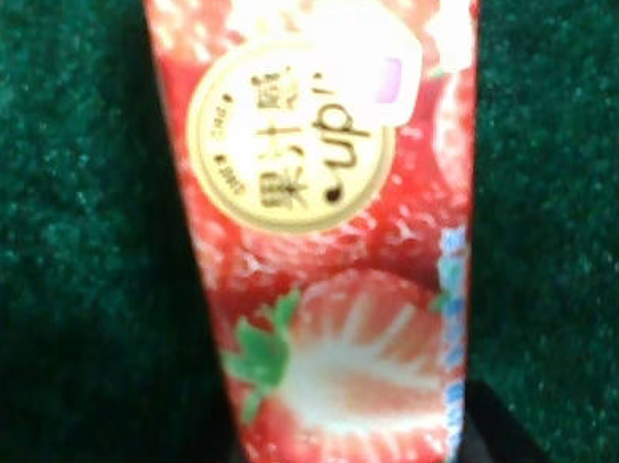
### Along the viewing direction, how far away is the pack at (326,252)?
0.081 m

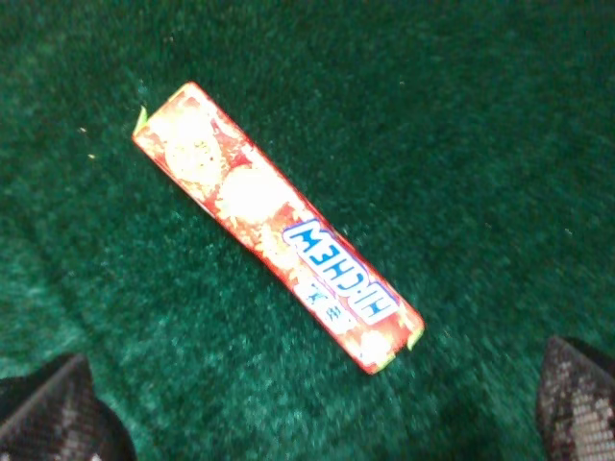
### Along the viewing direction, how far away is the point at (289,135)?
0.225 m

